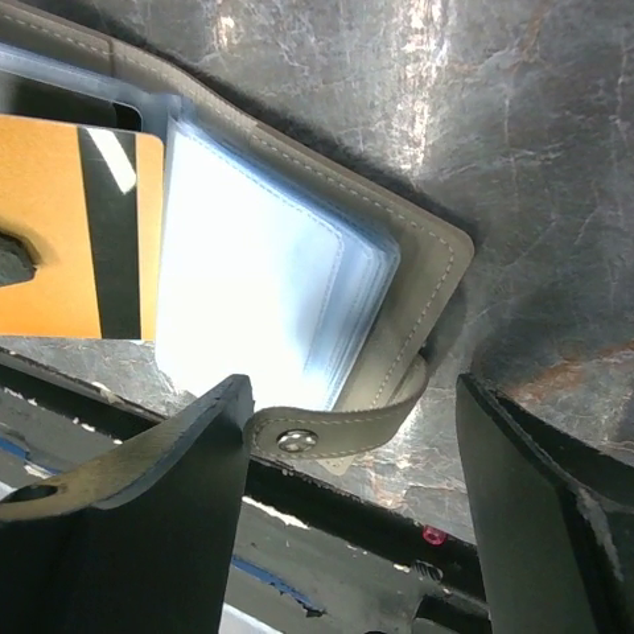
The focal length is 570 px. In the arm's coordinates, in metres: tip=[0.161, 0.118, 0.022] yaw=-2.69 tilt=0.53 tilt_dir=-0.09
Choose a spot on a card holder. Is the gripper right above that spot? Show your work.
Card holder: pixel (387, 382)
Going straight down, the gripper lands at: (354, 384)
Error right in the image ≈ 0.004 m
Error up in the image ≈ -0.005 m
Image right, in the arm's axes = (cos(yaw), sin(yaw)) = (cos(-2.69), sin(-2.69)) = (-0.900, -0.436)
Image up, in the arm's axes = (-sin(yaw), cos(yaw)) = (0.436, -0.900)
Move = error right × image right + error up × image up = 0.004 × (-0.900, -0.436) + (-0.005) × (0.436, -0.900) = (-0.006, 0.003) m
Target = tip + move = (0.161, 0.118) + (-0.006, 0.003) = (0.155, 0.121) m
Distance to move = √((-0.006)² + 0.003²) = 0.007 m
Lined up (within 0.02 m)? 0.007 < 0.02, so yes
